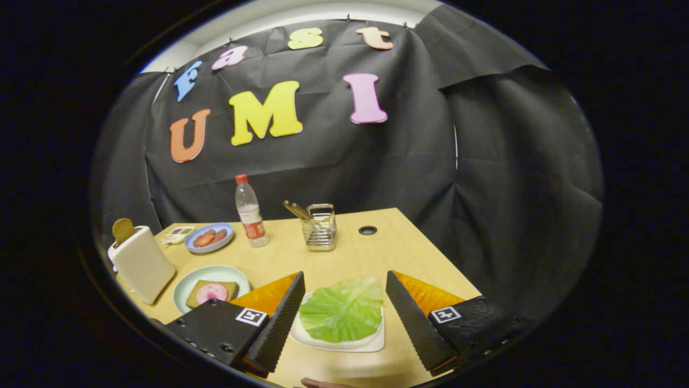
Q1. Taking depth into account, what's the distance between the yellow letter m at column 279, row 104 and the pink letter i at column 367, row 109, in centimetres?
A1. 40.7 cm

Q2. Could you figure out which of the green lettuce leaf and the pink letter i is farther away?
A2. the pink letter i

